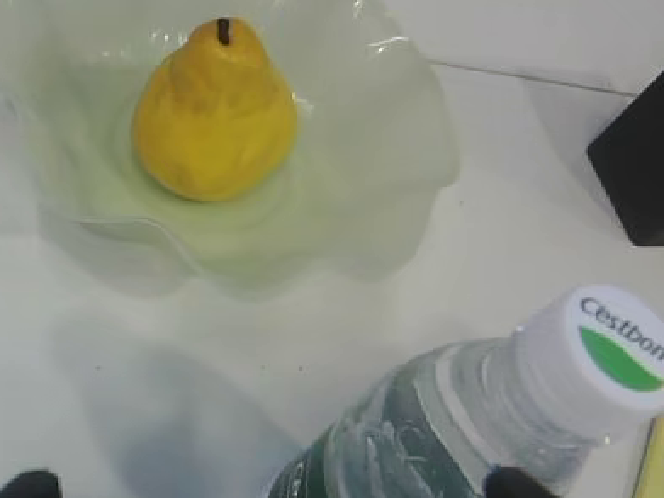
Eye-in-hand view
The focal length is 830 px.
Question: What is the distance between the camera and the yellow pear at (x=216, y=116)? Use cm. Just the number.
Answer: 34.5

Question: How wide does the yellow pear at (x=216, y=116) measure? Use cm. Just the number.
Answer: 7.0

